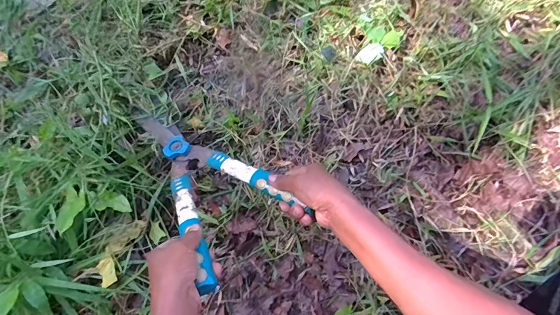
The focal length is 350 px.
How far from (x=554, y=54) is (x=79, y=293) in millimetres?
998

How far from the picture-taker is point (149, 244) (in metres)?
0.638

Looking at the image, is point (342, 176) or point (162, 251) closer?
point (162, 251)

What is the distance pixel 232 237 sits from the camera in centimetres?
65.8

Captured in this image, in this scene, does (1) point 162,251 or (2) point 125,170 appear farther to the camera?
(2) point 125,170

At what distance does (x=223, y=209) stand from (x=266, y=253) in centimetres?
11.4

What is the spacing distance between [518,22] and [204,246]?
2.600 ft

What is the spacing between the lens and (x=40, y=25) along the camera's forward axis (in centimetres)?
84.8

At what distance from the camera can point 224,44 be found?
0.787m

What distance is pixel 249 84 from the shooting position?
0.746 meters

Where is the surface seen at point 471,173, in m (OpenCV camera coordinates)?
(0.337, 0.029, 0.616)

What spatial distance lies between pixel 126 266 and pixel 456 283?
530mm

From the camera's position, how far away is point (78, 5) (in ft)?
2.687

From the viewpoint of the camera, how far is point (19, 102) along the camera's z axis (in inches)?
30.33

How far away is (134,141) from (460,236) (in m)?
0.605

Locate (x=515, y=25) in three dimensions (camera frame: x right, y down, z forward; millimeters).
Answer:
(507, -284, 755)

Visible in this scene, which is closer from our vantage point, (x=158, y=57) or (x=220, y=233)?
(x=220, y=233)

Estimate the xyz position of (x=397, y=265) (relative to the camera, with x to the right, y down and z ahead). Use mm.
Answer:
(120, 110, 358)

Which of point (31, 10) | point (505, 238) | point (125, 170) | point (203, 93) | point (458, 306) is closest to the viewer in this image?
point (458, 306)

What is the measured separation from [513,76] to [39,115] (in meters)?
0.974

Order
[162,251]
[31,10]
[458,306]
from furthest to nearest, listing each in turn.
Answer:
[31,10] → [162,251] → [458,306]

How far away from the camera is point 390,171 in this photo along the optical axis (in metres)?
0.667

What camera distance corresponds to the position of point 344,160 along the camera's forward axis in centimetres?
67.9
